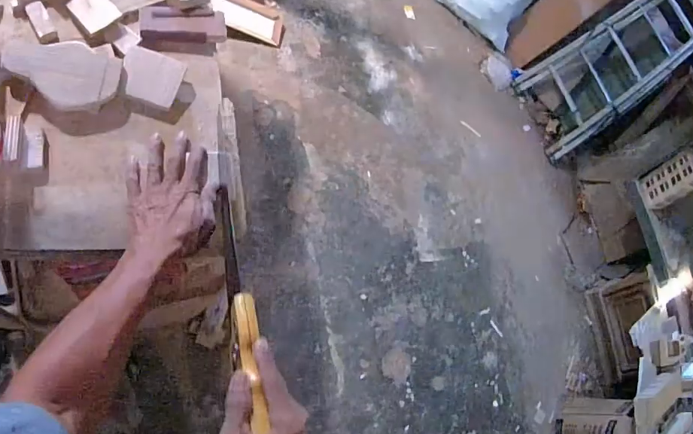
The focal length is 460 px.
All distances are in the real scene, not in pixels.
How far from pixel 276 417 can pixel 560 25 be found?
244.2cm

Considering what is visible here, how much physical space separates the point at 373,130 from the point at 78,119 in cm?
147.6

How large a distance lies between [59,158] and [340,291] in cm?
120.3

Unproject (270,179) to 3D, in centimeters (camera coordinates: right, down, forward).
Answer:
(-27.2, -13.5, 163.8)

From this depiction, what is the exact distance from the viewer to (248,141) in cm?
165.5

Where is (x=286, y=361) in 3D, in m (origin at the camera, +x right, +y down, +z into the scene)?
(-0.179, 0.476, 1.466)

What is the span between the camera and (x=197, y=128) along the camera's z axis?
22.52 inches

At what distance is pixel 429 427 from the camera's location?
5.176ft

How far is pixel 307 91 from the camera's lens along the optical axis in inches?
70.86

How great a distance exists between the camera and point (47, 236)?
44.9 centimetres

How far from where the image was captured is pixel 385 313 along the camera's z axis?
64.61 inches

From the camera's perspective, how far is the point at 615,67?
1.944 m

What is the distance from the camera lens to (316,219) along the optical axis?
167.2 cm

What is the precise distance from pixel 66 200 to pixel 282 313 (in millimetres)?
1067

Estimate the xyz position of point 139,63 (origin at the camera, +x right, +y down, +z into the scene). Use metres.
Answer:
(-0.265, -0.200, 0.535)

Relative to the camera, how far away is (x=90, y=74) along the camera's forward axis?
0.496 metres
